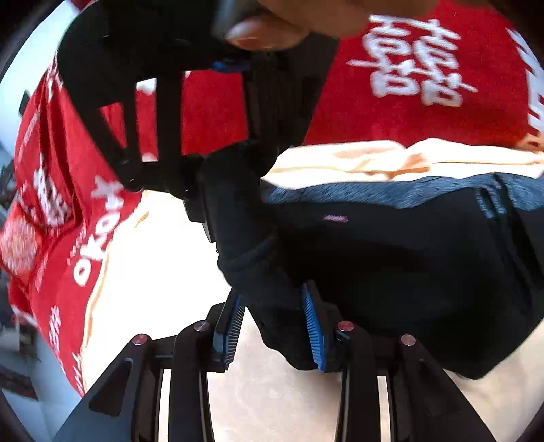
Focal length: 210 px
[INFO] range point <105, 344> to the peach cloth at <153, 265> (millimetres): 171
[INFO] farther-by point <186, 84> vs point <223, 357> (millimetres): 179
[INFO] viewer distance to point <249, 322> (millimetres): 208
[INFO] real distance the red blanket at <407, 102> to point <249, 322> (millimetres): 388
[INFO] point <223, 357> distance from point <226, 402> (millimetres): 163
